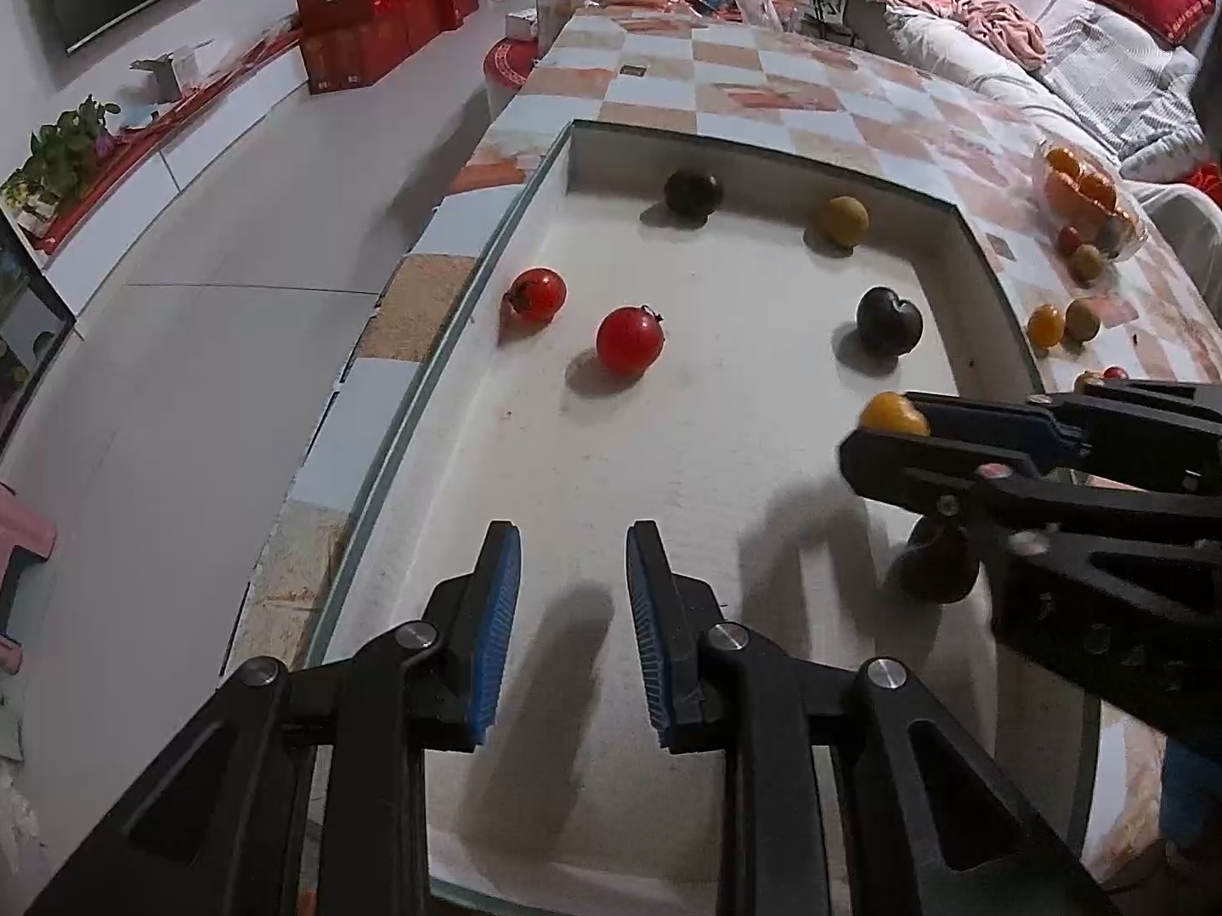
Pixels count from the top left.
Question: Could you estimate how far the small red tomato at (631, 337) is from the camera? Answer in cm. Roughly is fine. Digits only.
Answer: 17

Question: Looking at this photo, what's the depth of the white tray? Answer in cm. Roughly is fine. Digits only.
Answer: 10

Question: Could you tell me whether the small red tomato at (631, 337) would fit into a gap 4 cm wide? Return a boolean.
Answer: true

